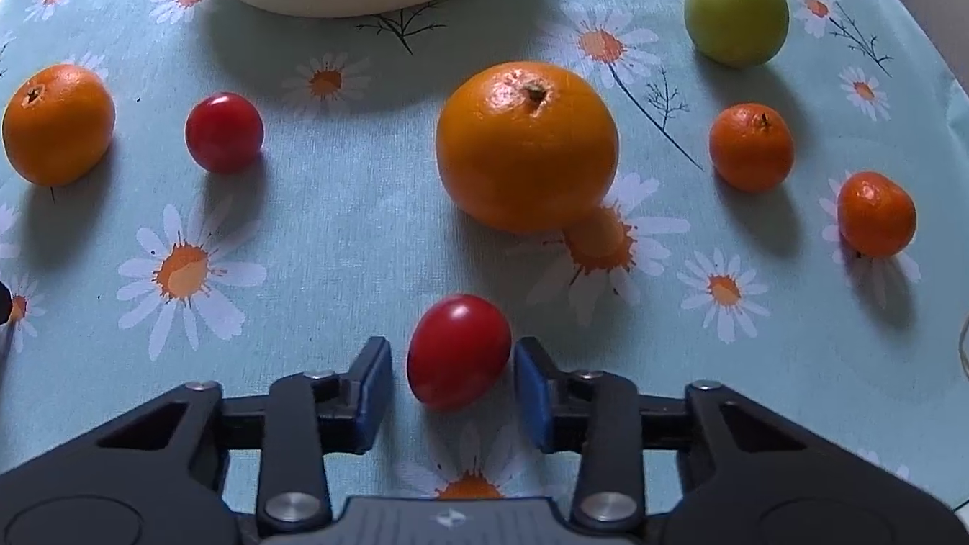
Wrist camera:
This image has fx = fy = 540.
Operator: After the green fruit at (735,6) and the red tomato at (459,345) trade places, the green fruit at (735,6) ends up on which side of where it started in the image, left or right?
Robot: Left.
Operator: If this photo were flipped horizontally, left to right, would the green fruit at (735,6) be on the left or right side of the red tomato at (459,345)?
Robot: Left.
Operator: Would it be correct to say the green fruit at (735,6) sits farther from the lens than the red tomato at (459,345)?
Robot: Yes.
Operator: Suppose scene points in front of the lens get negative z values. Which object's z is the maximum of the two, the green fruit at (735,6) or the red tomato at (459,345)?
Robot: The red tomato.
